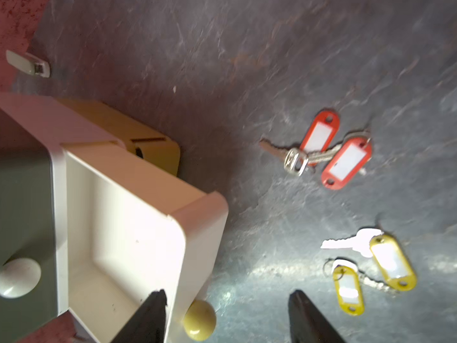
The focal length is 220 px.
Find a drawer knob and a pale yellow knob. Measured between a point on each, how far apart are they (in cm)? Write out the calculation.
Drawer knob: at (16, 279), depth ≈ 18.0 cm
Pale yellow knob: at (200, 318), depth ≈ 18.3 cm
Difference in the image plane ≈ 15.6 cm
Depth difference = 18.3 − 18.0 = 0.3 cm
Distance = √(difference in the image plane² + depth difference²) = √(15.6² + 0.3²) = 15.6 cm
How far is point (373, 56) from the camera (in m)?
0.170
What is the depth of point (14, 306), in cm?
20.5
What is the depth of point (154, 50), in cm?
29.1
